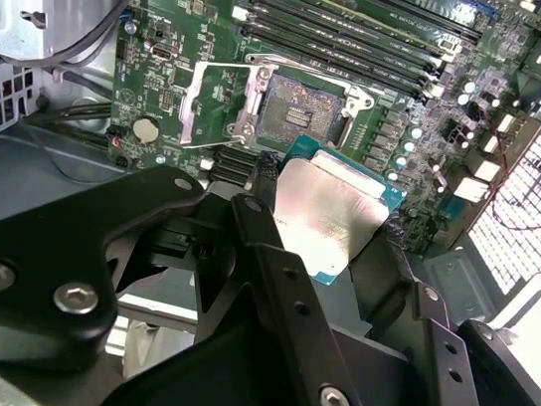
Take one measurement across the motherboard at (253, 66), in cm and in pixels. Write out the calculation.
Physical size ≈ 28.7 cm
Opposite edges: (123, 28), (490, 136)
Apparent size = sqrt((490 - 123)^2 + (136 - 28)^2) = 383 px
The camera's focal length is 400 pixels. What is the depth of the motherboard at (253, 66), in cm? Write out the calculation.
Depth = focal length * physical size / apparent size = 400 * 28.7 / 383 = 30.0 cm
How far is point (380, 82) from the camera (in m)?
0.295
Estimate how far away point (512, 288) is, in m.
0.265
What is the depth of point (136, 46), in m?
0.286
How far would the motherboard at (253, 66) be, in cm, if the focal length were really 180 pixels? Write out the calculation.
Depth = focal length * physical size / apparent size = 180 * 28.7 / 383 = 13.5 cm
